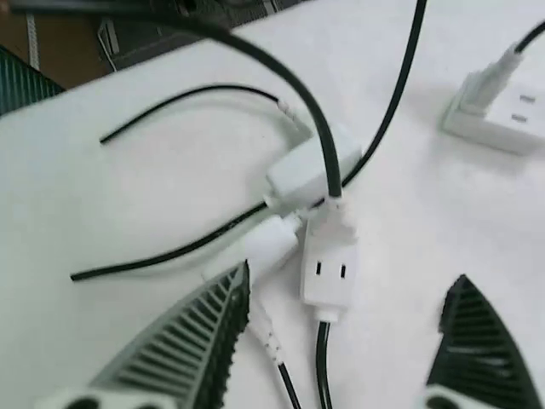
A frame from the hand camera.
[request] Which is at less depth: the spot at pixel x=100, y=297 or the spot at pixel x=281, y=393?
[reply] Should be the spot at pixel x=281, y=393.
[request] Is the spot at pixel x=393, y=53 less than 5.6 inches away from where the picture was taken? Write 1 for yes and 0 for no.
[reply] 0
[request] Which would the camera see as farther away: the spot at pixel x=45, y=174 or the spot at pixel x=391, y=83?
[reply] That would be the spot at pixel x=45, y=174.
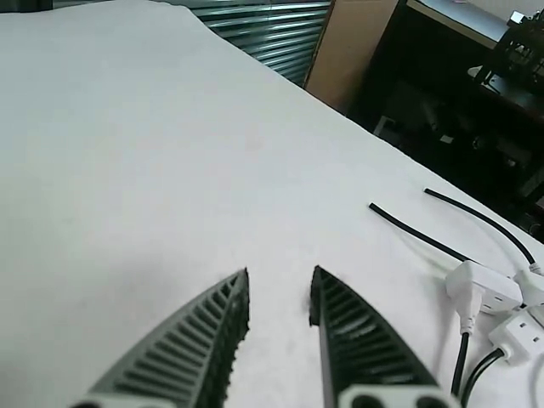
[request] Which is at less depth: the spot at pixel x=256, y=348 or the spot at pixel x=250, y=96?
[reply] Should be the spot at pixel x=256, y=348.
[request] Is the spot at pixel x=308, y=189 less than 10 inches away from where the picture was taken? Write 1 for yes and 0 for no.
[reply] 0
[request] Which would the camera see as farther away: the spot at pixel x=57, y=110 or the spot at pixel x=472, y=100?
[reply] That would be the spot at pixel x=472, y=100.
